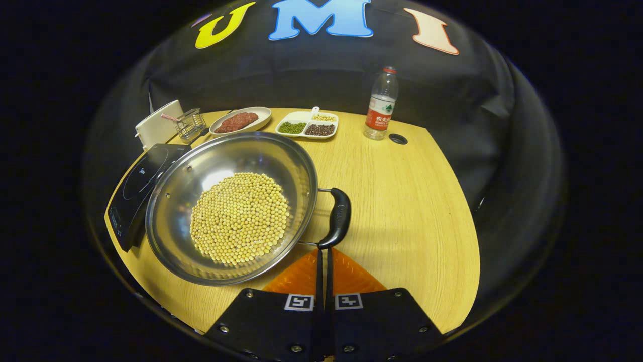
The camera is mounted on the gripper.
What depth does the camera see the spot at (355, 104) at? approx. 484 millimetres
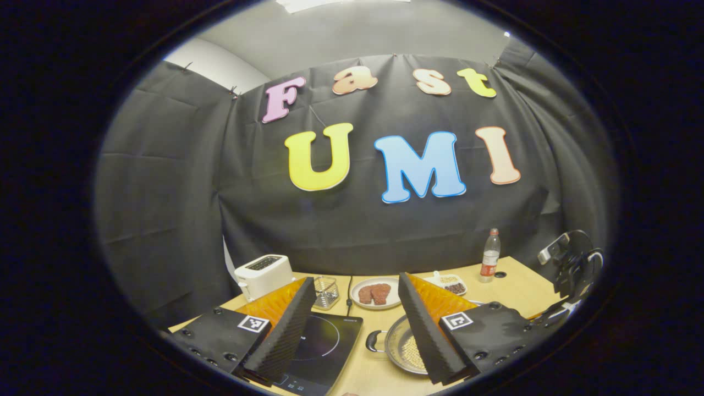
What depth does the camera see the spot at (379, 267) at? approx. 736 millimetres
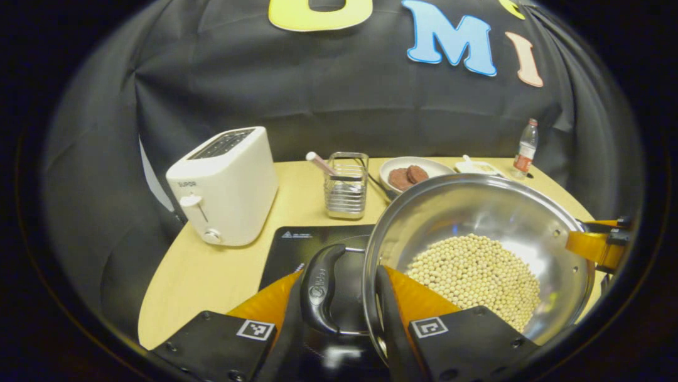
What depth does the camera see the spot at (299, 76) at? approx. 458 millimetres
